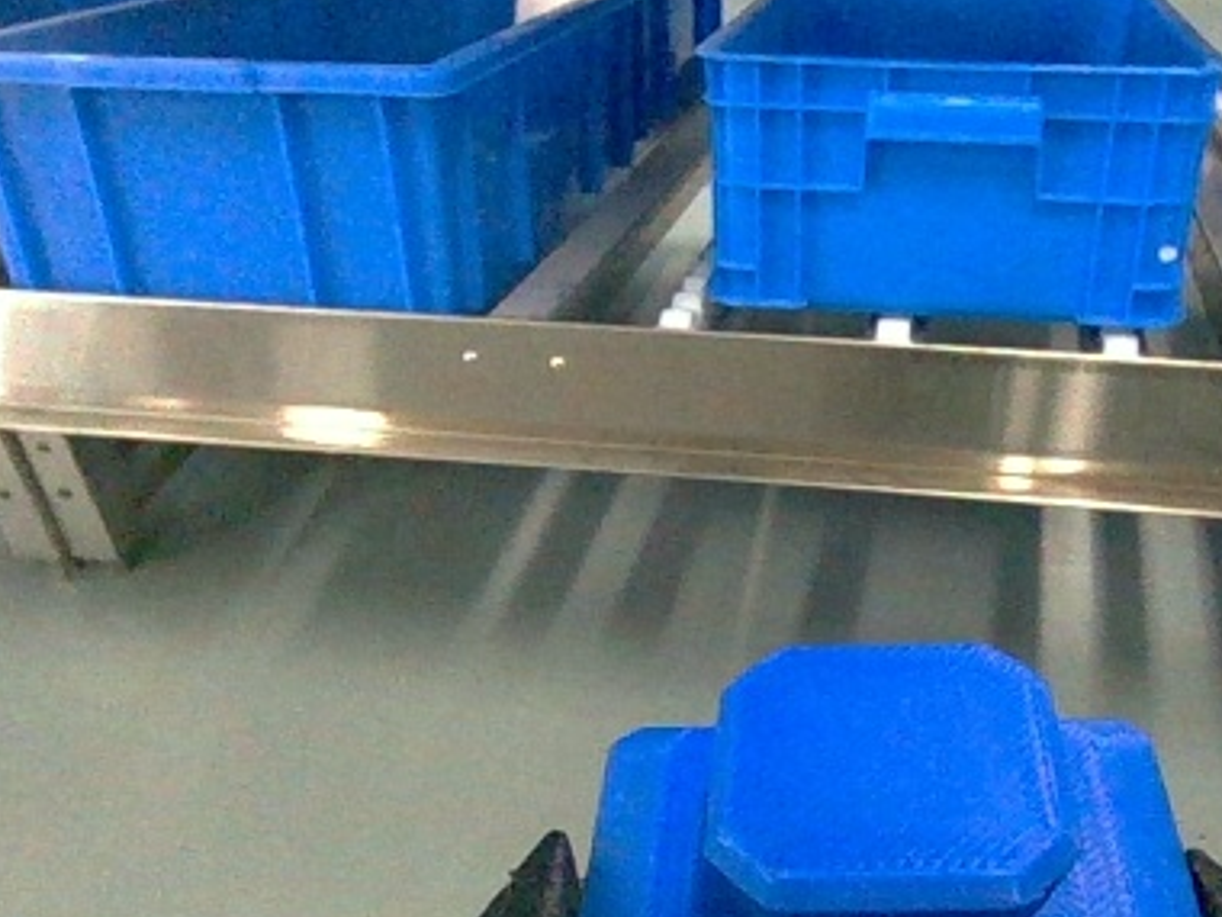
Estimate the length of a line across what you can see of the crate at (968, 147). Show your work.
Physical span ≈ 29.3 cm
Opposite edges: (714, 134), (1202, 160)
Span in pixels = √((1202 - 714)² + (160 - 134)²) = 489 px
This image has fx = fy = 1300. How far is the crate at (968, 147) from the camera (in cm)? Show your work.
Distance = focal length · physical span / span in pixels = 1300 · 29.3 / 489 = 77.9 cm
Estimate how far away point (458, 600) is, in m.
1.173
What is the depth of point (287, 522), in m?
1.271
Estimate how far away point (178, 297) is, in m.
0.845
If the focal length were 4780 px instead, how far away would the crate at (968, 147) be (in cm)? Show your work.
Distance = focal length · physical span / span in pixels = 4780 · 29.3 / 489 = 286.4 cm
